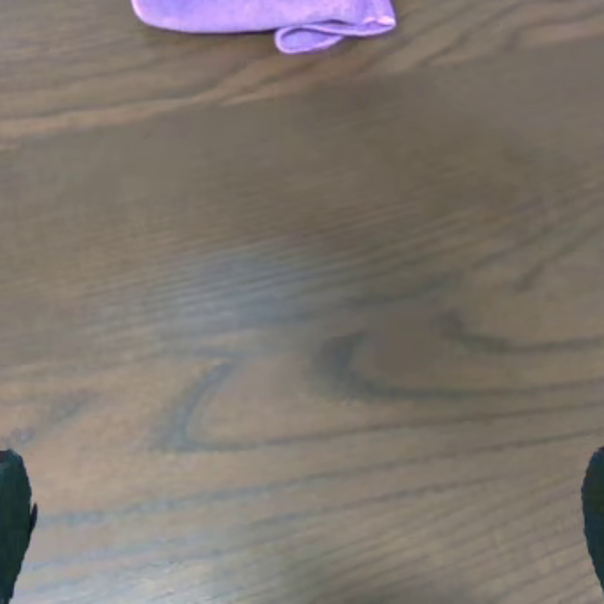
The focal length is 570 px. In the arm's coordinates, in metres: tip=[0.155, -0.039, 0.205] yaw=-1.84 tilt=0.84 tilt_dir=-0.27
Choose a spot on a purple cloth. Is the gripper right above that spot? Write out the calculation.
Purple cloth: at (321, 6)
Where the gripper would land: (298, 521)
Offset right in the image ≈ 0.013 m
Offset up in the image ≈ 0.318 m
Image right, in the arm's axes = (cos(yaw), sin(yaw)) = (cos(-1.84), sin(-1.84)) = (-0.266, -0.964)
Image up, in the arm's axes = (-sin(yaw), cos(yaw)) = (0.964, -0.266)
Move = offset right × image right + offset up × image up = 0.013 × (-0.266, -0.964) + 0.318 × (0.964, -0.266) = (0.303, -0.097) m
Goal = tip + move = (0.155, -0.039) + (0.303, -0.097) = (0.458, -0.136) m
Length of the move = √(0.303² + (-0.097)²) = 0.318 m
Lined up (within 0.02 m)? 0.318 ≥ 0.02, so no
